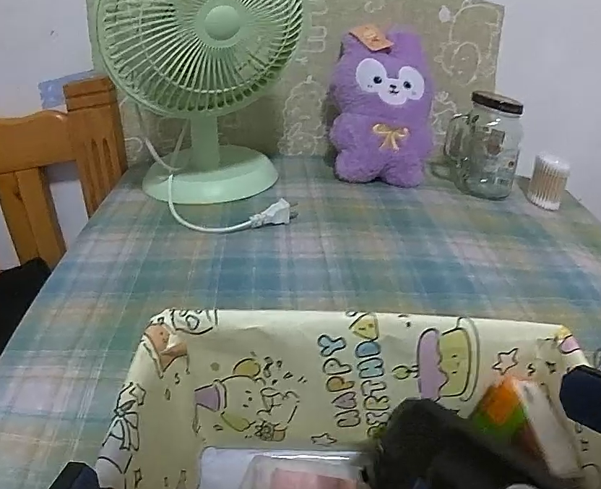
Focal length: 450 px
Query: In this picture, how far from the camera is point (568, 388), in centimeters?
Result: Point (568, 388) lies at roughly 12.5 centimeters from the camera.
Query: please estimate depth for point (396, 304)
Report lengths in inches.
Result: Along the camera's viewing axis, point (396, 304) is 14.0 inches out.
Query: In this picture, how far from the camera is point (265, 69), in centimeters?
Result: Along the camera's viewing axis, point (265, 69) is 44.0 centimeters out.
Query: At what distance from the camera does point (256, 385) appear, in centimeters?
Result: The distance from the camera to point (256, 385) is 19.1 centimeters.
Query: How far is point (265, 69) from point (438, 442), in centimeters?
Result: Measured in 3D, the distance from point (265, 69) to point (438, 442) is 42.2 centimeters.
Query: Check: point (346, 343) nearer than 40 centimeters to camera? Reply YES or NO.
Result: YES
